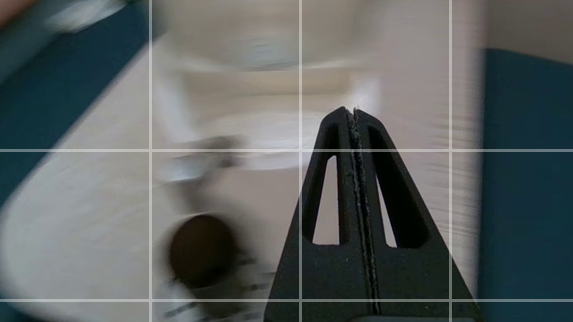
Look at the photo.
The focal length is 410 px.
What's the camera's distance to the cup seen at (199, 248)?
15.0 in
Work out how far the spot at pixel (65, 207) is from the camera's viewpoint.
23.6 in
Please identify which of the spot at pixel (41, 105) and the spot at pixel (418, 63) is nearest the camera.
the spot at pixel (418, 63)
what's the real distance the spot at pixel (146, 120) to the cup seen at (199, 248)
15.3 in
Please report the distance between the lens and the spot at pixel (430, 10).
34.5 in
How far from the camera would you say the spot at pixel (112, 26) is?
54.9 in
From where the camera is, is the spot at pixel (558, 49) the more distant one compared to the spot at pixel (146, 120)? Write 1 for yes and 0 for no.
1
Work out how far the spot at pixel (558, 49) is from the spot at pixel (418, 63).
29.9 in
